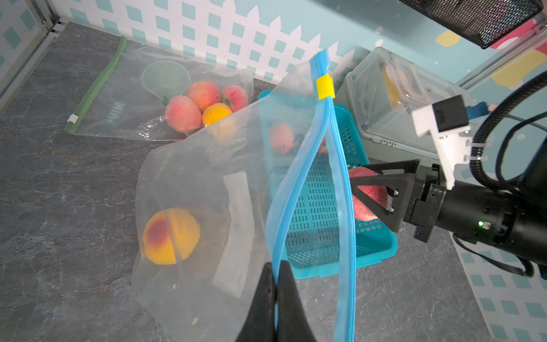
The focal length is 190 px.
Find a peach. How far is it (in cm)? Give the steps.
Position in the image: (204, 91)
Edge pixels: (197, 82), (210, 105)
Size in the image = √((210 - 197)² + (105 - 82)²) = 26 px
Real size ≈ 6.0 cm
Depth = focal length · real size / size in the image = 190 · 6.0 / 26 = 43.8 cm
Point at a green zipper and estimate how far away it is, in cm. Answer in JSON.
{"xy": [71, 127], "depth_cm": 34.4}
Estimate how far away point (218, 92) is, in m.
0.438
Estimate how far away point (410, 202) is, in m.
0.218
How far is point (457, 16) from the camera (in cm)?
35.0
